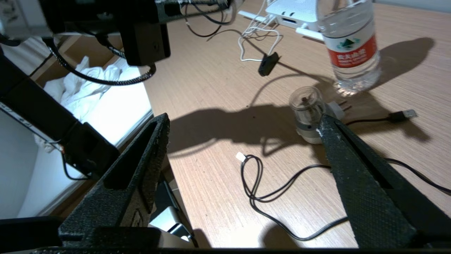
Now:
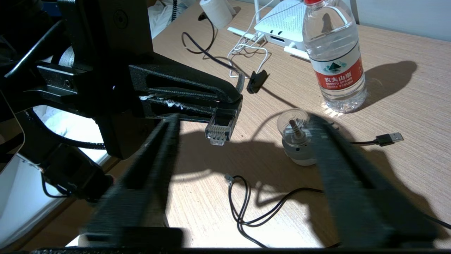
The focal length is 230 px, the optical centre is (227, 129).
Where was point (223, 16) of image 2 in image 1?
out of view
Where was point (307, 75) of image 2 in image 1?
[319, 56]
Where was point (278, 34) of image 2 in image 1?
[290, 16]
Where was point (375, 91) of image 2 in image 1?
[390, 69]
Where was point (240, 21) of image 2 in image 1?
[250, 5]
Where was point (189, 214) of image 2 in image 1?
[203, 192]
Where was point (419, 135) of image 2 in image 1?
[433, 111]
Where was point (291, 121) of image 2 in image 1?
[303, 98]
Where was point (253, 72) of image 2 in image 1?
[265, 54]
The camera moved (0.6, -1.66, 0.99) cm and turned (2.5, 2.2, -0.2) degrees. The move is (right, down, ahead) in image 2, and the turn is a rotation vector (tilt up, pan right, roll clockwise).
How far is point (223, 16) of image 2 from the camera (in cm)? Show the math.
In image 1: out of view, so can't triangulate
Estimated depth ≈ 77.3 cm
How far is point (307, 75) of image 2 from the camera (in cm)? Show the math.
In image 1: (319, 56)
Lens distortion: small
Without the rotation = (319, 56) rotated by (-2.5, -2.2, 0.2) degrees = (308, 68)
Shift in y = 68 − 75 = -7 px, too small to triangulate
Estimated depth ≈ 46.0 cm
